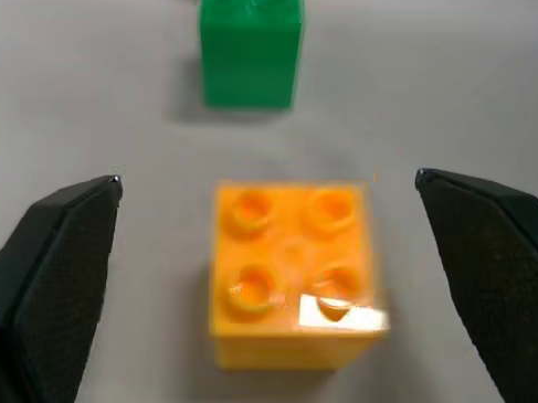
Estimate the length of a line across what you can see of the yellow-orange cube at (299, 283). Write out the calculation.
True span ≈ 4.1 cm
Endpoints: (299, 183), (299, 369)
Span in the image = 369 − 183 = 186 px
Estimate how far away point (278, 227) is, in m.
0.091
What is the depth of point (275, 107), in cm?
14.9
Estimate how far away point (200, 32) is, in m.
0.129
